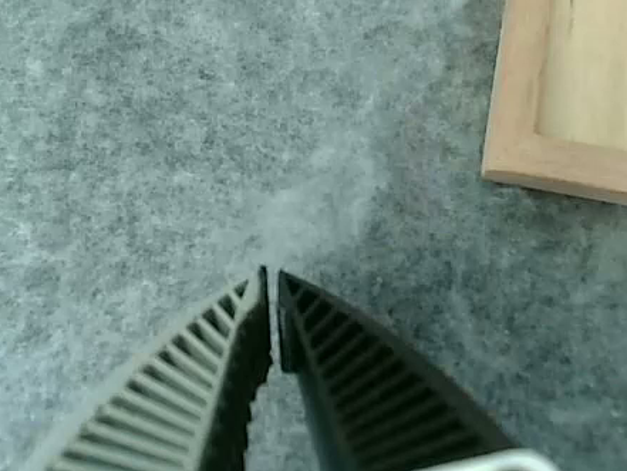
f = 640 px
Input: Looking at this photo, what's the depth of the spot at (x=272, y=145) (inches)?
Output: 6.3 in from the camera.
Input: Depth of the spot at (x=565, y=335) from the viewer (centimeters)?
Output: Close to 14.8 cm.
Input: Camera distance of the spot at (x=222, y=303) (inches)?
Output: 4.7 in.
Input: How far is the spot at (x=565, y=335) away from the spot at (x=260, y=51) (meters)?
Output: I'd say 0.103 m.
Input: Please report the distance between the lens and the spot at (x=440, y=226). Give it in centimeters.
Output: The depth is 15.5 cm.
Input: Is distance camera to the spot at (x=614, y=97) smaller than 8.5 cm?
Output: Nope.
